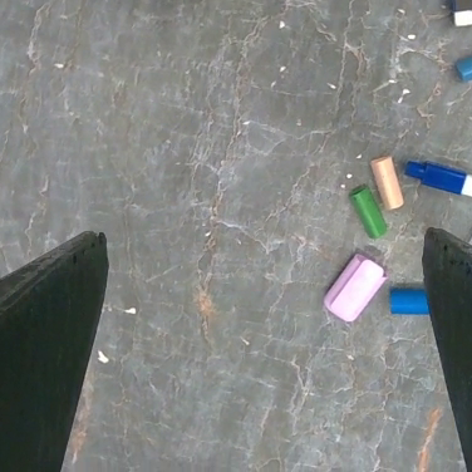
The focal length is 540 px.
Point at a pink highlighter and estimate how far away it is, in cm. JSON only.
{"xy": [359, 283], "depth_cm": 32.9}
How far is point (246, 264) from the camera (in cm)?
36.1
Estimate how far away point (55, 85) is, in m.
0.37
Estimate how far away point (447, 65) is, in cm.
31.1
